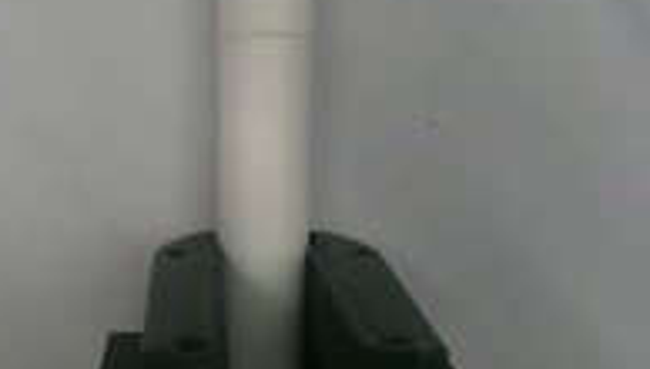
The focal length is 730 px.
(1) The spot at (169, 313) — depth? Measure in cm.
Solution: 7.2 cm
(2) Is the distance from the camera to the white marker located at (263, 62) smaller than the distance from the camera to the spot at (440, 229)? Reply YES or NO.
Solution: YES
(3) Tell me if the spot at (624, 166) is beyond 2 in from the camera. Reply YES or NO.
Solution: YES
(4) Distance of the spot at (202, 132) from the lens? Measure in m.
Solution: 0.105 m
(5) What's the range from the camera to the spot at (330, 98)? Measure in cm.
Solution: 10.9 cm
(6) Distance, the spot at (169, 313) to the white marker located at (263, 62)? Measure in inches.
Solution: 1.1 in
